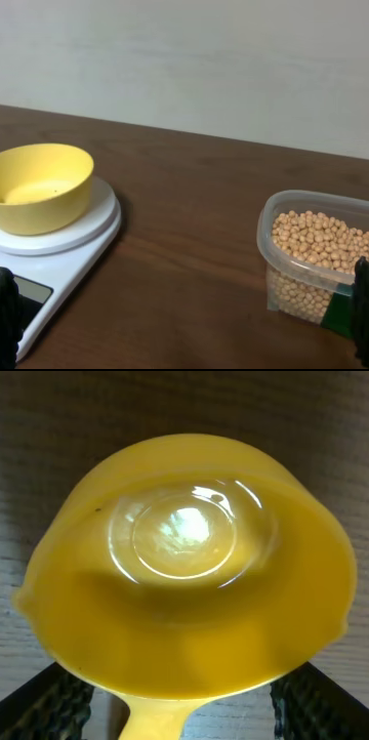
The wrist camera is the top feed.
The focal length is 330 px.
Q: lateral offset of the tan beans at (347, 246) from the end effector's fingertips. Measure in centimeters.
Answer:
14.0 centimeters to the right
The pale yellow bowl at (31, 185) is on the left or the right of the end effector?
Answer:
left
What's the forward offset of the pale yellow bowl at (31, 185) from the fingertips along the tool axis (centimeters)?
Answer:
26.1 centimeters
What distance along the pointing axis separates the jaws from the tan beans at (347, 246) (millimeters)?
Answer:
161 millimeters
